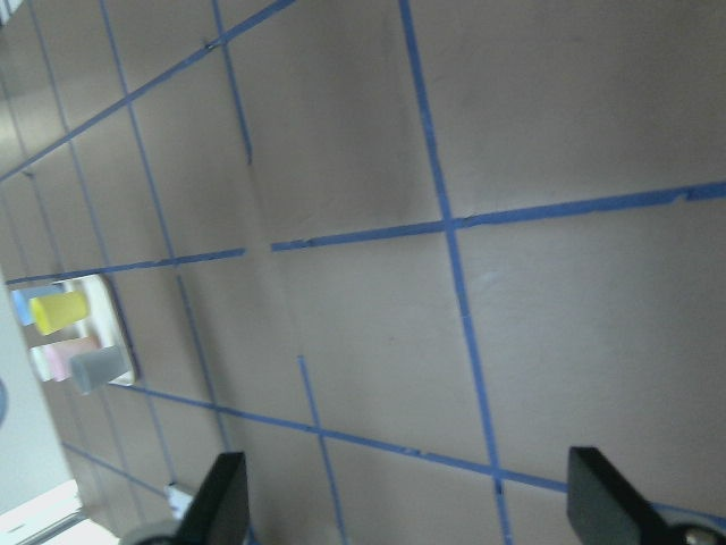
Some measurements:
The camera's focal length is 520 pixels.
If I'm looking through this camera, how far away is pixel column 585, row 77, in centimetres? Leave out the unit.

35.5

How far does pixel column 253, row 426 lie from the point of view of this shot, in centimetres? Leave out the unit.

76.1

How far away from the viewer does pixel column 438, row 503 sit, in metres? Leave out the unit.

0.555

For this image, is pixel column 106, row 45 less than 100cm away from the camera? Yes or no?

yes

